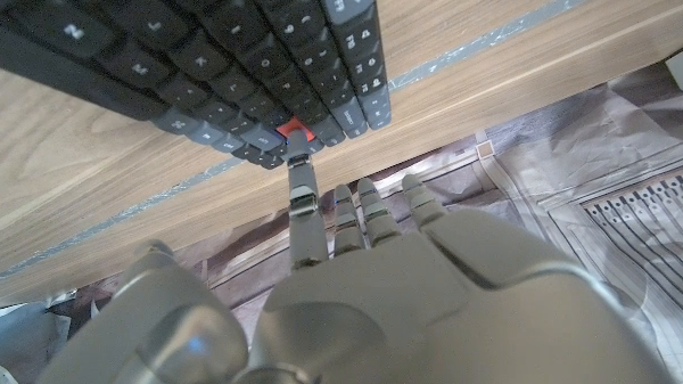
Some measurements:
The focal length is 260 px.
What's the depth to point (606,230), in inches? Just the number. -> 14.9
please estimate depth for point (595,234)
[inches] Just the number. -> 14.9
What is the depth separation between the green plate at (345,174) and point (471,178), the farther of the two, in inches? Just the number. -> not visible
